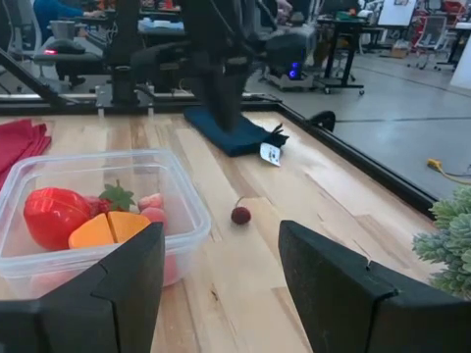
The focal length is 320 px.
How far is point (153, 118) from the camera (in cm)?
68.7
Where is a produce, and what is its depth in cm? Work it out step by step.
Pixel: (91, 235)
Edges: (71, 235), (109, 228)
Size in pixels = √((109 - 71)² + (235 - 228)²) = 39 px
Actual size ≈ 3.4 cm
Distance from the camera = focal length × actual size / size in pixels = 320 × 3.4 / 39 = 27.9 cm
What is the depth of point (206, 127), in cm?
61.6
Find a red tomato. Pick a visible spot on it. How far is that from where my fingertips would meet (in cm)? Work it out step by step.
Where the fingertips would meet: at (223, 232), depth ≈ 10.9 cm
Red tomato: at (57, 210), depth ≈ 28.9 cm
Ahead = object depth - fingertip depth = 28.9 - 10.9 = 18.0 cm
Right of the fingertips ≈ -13.4 cm
Down from the fingertips ≈ 1.1 cm
Distance = √(ahead² + right² + down²) = √(18.0² + (-13.4)² + 1.1²) = 22.5 cm
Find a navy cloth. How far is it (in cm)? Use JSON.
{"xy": [240, 141], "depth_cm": 54.9}
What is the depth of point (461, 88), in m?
4.36
